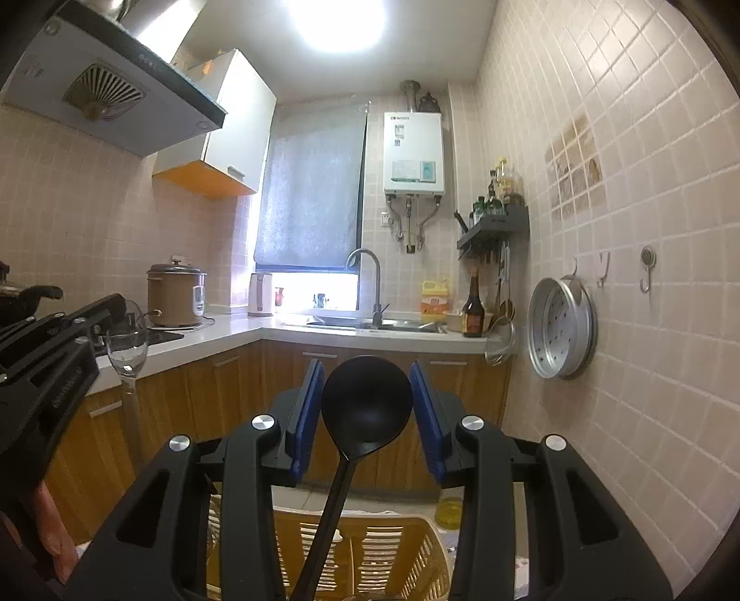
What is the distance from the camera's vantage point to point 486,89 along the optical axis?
1140mm

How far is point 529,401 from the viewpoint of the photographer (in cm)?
80.9

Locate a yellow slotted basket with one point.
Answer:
[407,550]

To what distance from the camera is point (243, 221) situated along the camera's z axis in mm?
1549

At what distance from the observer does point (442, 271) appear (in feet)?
5.20

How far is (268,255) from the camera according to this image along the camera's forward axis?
1.70 metres

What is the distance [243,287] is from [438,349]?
1.20 metres

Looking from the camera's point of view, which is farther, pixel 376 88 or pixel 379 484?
pixel 376 88

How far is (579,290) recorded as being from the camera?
0.52 meters

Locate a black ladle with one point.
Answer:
(366, 407)

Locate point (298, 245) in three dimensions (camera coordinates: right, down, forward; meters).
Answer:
(-0.436, -0.337, 1.683)

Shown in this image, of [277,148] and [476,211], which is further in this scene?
[277,148]

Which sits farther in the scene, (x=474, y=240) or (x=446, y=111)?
(x=446, y=111)

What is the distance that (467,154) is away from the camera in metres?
1.39

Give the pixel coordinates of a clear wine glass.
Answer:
[127,347]

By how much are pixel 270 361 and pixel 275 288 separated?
0.65 meters

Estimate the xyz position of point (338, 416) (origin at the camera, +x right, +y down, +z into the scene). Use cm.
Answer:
(-1.3, 4.7, 10.8)

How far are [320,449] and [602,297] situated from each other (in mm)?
1195

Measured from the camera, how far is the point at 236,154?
1162 millimetres

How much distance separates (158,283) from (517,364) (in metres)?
1.42
